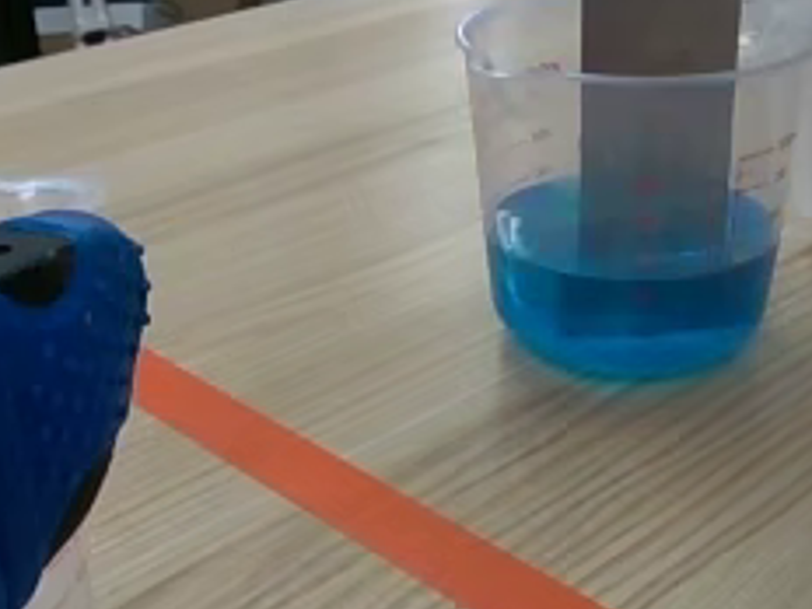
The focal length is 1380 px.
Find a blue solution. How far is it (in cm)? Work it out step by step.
Pixel: (631, 309)
Edges: (491, 269), (769, 297)
Size in pixels = sqrt((769 - 491)^2 + (297 - 269)^2) = 279 px
Actual size ≈ 7.4 cm
Depth = focal length * actual size / size in pixels = 1380 * 7.4 / 279 = 36.6 cm
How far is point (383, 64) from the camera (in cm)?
65.3
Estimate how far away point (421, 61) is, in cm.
65.3
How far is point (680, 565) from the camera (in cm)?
29.2
